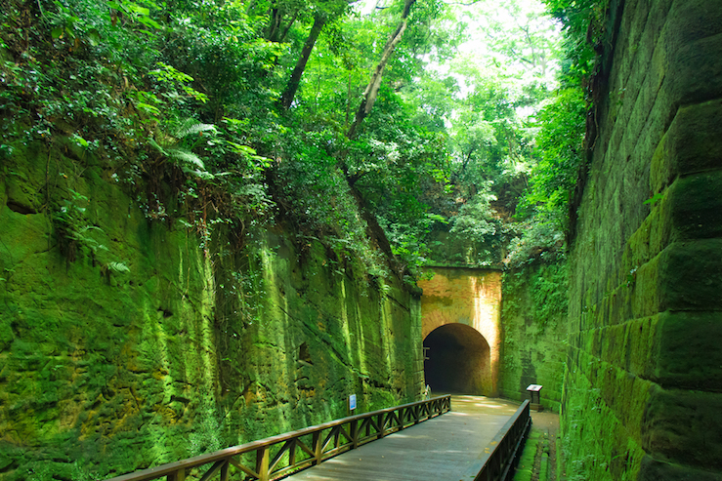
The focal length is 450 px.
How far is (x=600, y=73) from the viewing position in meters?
4.48

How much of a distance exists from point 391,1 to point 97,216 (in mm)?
15613

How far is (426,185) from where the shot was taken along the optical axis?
79.8ft

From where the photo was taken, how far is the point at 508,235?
22040 millimetres

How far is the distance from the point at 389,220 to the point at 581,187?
976 centimetres

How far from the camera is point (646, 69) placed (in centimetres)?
270

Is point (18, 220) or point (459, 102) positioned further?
point (459, 102)

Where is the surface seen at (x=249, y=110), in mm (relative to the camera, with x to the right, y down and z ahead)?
(-1888, -2203, 7638)

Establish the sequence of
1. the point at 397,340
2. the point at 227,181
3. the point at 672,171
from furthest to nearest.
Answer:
the point at 397,340 > the point at 227,181 > the point at 672,171

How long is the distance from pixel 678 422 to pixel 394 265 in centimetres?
1252

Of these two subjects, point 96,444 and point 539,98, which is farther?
point 539,98

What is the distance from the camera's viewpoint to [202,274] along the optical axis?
598cm

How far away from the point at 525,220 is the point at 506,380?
764 cm

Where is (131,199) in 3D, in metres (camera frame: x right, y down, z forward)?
(-2.56, -0.46, 5.01)

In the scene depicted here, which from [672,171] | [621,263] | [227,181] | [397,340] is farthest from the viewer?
[397,340]

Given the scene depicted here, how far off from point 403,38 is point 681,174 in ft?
51.2

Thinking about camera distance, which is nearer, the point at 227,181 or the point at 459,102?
the point at 227,181

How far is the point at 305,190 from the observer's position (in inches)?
344

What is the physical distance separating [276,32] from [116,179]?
751cm

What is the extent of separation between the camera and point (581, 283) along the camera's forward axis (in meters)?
6.73

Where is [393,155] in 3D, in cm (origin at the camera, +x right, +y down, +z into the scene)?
(92, -243, 1290)

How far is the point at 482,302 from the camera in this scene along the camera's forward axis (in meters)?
20.1

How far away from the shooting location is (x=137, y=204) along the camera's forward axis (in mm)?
5099
